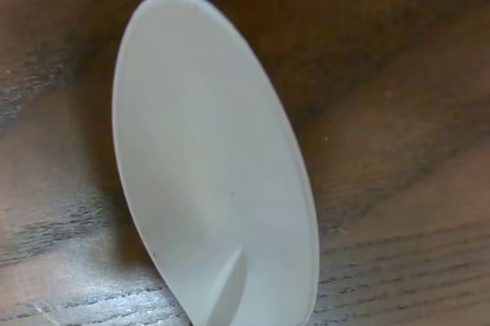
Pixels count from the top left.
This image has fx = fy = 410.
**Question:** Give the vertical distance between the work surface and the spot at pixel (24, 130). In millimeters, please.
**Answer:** The spot at pixel (24, 130) is 0 millimetres above the work surface.

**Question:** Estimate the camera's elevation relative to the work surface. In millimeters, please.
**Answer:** The lens's height over the work surface is 69 millimetres.

